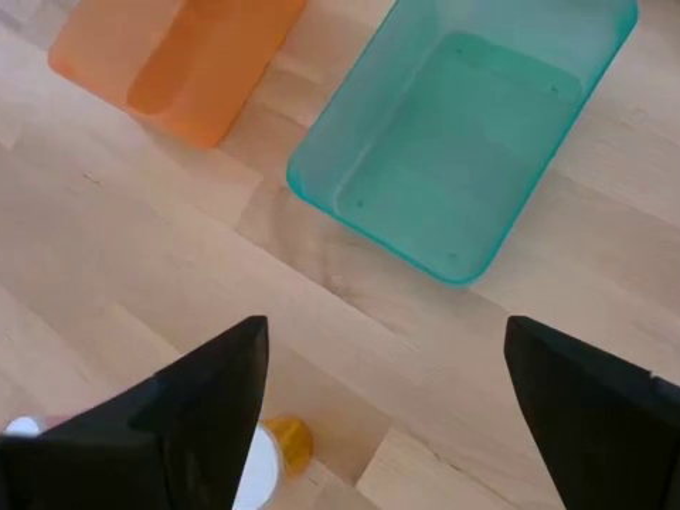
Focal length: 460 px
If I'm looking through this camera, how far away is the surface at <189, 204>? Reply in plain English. From the lens, the surface at <189, 204> is about 36.6 centimetres away.
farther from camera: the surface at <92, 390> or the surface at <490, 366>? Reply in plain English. Comparing the surface at <490, 366> and the surface at <92, 390>, the more distant object is the surface at <92, 390>.
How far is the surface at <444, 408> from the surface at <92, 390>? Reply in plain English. Taking depth into account, the surface at <444, 408> and the surface at <92, 390> are 25.9 centimetres apart.
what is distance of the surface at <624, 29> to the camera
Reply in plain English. From the viewpoint of this photo, the surface at <624, 29> is 24.0 centimetres away.
